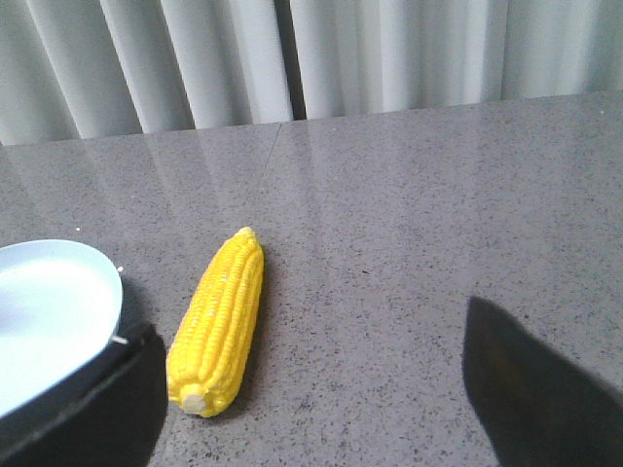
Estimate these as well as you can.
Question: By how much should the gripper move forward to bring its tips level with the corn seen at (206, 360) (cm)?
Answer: About 14.2 cm.

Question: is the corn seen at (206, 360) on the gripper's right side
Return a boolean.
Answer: False

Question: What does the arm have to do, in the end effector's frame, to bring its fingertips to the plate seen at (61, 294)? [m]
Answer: Move 0.222 m left, 0.137 m down and 0.276 m forward.

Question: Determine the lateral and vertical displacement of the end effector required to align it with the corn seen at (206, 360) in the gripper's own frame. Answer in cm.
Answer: The alignment correction needed for the corn seen at (206, 360) in the gripper frame is 6.5 cm left and 10.7 cm down.

